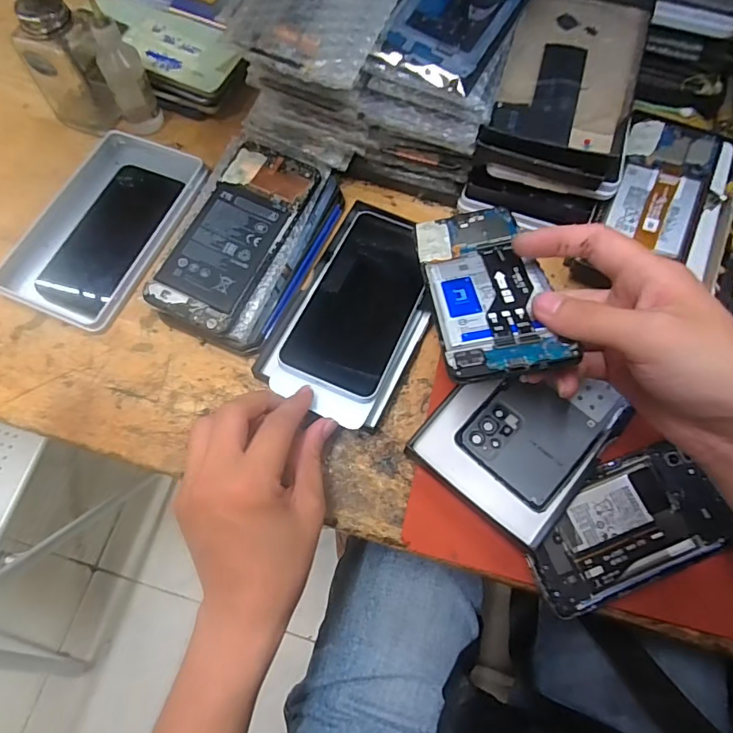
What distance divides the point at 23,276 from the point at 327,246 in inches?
9.68

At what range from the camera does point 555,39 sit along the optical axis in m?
0.396

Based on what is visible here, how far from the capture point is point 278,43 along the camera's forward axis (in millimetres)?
309

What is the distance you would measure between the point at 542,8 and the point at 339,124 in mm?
192

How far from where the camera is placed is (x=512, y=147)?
0.363m

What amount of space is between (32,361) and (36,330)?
27 mm

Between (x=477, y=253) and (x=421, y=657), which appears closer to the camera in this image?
(x=477, y=253)

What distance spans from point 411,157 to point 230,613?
1.187ft

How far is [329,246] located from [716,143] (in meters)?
0.329

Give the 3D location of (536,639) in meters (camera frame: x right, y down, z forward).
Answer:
(0.152, 0.244, 0.428)

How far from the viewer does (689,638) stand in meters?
0.309

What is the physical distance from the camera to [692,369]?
0.231 m

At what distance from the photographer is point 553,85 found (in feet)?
1.239

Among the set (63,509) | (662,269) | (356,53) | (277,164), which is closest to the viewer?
(662,269)

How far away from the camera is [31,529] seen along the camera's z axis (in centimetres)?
89.3

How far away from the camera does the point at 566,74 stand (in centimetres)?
38.2

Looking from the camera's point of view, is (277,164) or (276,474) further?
(277,164)

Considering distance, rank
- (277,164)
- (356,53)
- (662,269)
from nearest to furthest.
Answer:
(662,269) < (356,53) < (277,164)

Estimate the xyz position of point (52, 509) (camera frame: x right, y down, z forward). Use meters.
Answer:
(-0.642, 0.292, 0.940)

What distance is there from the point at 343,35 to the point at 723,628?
452 millimetres

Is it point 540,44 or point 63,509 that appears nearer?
point 540,44

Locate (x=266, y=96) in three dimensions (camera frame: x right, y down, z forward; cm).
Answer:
(-8.0, -21.5, 38.5)

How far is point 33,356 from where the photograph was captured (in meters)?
0.357
